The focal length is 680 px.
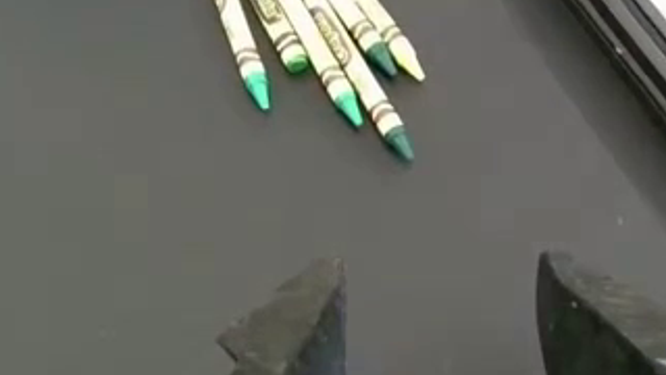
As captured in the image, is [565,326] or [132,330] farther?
[132,330]

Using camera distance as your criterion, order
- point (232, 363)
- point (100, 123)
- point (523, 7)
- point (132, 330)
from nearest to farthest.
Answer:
point (232, 363) → point (132, 330) → point (100, 123) → point (523, 7)

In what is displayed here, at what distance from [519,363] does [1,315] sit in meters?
0.164

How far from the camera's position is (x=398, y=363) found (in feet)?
0.708

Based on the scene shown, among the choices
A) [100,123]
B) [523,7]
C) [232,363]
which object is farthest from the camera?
[523,7]

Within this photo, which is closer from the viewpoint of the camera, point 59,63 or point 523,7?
point 59,63

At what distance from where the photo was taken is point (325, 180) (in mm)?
241

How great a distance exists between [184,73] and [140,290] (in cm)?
8.3

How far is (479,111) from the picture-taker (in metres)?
0.257

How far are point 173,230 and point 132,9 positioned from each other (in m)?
0.093

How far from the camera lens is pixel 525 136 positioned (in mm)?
253

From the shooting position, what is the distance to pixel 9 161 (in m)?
0.235

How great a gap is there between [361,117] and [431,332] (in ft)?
0.270

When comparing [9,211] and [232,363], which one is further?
[9,211]

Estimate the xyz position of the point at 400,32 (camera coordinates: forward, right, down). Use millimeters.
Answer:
(269, 28, -62)

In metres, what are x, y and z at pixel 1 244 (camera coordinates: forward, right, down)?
(0.223, -0.106, 0.018)

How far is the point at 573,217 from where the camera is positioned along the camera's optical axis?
241 millimetres

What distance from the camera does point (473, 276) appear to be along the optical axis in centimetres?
22.9

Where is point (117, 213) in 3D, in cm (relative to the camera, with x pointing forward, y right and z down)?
(23.0, -7.1, 0.9)

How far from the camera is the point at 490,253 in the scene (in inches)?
9.18

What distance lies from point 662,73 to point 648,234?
0.064 meters

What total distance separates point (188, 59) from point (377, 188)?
0.285 ft

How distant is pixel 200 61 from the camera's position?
257mm
